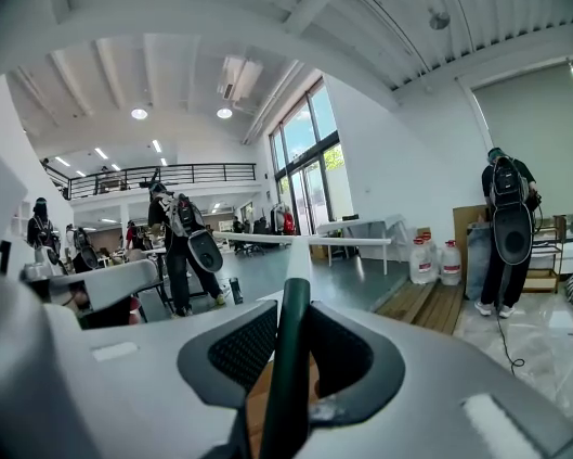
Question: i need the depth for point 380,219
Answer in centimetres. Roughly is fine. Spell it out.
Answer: one hundred seventy-six centimetres

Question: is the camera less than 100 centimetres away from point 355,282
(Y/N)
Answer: N

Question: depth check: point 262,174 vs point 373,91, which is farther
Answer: point 262,174

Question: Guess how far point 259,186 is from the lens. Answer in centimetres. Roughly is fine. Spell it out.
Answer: six hundred seventy-five centimetres

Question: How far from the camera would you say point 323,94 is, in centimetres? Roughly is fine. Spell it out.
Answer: three hundred twenty-six centimetres

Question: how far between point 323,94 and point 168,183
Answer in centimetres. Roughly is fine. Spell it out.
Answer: five hundred sixty-one centimetres

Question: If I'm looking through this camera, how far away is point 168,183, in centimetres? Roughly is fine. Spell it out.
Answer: four hundred eighty-nine centimetres

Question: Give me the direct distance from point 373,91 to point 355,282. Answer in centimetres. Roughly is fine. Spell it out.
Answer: two hundred forty-five centimetres

